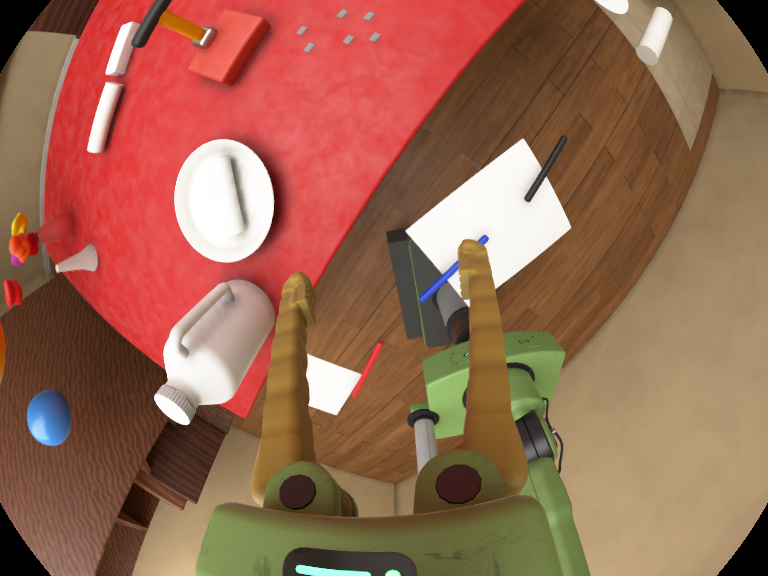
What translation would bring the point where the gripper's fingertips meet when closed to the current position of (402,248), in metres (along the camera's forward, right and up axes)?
(1.005, 0.083, 0.166)

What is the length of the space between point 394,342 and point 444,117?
1.277 m

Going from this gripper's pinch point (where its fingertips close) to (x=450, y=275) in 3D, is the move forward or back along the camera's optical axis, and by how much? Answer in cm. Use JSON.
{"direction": "forward", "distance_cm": 36.7}

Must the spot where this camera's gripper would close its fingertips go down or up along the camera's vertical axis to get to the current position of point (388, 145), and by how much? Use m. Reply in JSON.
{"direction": "up", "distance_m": 0.257}

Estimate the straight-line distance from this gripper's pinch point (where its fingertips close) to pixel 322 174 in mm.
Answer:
386

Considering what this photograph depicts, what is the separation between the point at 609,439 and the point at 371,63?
2.137 metres

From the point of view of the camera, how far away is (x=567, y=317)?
4.992 ft

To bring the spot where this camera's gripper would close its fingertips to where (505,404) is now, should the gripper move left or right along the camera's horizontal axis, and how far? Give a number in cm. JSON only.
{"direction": "right", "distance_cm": 3.1}

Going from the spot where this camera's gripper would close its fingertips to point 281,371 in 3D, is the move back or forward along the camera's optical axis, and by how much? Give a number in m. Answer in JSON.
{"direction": "back", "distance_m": 0.084}

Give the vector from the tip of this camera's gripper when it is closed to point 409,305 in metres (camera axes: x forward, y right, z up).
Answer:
(1.130, 0.126, -0.097)

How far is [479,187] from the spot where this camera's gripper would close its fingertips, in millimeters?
405

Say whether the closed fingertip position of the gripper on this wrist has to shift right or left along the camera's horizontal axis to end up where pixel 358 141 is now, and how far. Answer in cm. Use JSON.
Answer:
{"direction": "left", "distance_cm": 4.8}

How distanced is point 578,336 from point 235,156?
220.7 cm

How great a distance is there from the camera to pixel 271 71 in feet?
1.215

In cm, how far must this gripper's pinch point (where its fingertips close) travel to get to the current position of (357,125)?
39.4

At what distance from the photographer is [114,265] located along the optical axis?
21.82 inches

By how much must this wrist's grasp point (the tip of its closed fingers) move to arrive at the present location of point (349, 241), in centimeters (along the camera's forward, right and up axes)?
(114.4, -17.4, 22.4)

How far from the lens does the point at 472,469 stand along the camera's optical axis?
0.043 m

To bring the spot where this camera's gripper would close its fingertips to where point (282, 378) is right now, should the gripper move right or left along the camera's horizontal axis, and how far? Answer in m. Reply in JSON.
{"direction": "left", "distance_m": 0.036}

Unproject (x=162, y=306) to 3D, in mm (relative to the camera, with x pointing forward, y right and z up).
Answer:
(618, -684, -57)
